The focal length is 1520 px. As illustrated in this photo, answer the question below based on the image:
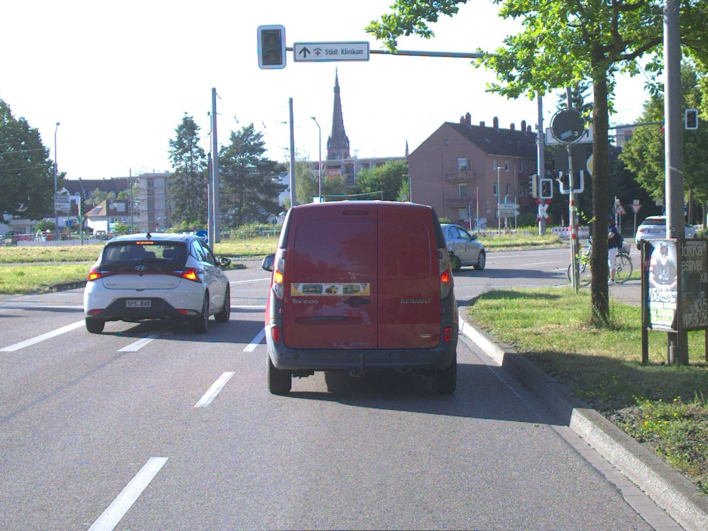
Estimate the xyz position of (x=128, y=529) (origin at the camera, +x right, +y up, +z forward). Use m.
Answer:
(-1.16, -1.35, 7.81)

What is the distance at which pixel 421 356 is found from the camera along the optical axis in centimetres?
1311

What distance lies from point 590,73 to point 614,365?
6100 mm

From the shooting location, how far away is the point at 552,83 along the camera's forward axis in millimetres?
20490

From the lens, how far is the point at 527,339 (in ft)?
59.9

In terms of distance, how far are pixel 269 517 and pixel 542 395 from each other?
6210 mm

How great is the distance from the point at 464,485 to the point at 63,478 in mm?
2444

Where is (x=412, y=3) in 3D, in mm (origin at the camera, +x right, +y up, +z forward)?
(799, 3556, 20701)

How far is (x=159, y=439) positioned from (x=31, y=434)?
3.36ft

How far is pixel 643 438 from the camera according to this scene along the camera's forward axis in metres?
10.2

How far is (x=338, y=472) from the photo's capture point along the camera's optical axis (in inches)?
379

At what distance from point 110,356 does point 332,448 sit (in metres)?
7.96

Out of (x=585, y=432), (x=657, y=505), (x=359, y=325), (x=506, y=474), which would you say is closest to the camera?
(x=657, y=505)

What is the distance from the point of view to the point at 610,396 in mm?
12295

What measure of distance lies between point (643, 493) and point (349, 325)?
4564 millimetres

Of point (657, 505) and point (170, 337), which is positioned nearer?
point (657, 505)

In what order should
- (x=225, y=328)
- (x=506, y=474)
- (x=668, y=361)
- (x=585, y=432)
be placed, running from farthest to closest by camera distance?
(x=225, y=328) > (x=668, y=361) > (x=585, y=432) > (x=506, y=474)

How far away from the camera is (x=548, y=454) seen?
10.4m

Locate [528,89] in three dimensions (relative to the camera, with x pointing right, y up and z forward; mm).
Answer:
(2385, 2396, 20725)

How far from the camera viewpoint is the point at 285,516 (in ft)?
26.7

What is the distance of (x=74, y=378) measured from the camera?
50.5ft

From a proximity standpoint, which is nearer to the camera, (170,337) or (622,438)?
(622,438)

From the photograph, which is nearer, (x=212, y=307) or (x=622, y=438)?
(x=622, y=438)
